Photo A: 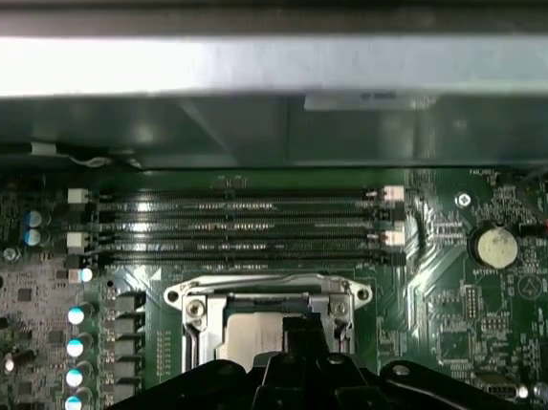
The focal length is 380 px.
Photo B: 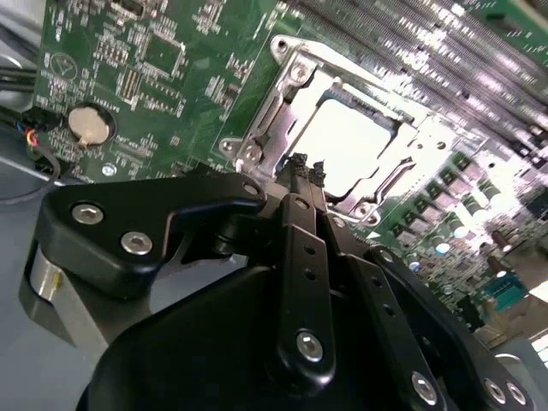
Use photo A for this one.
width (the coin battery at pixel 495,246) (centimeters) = 2.4
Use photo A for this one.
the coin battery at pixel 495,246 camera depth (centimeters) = 18.4
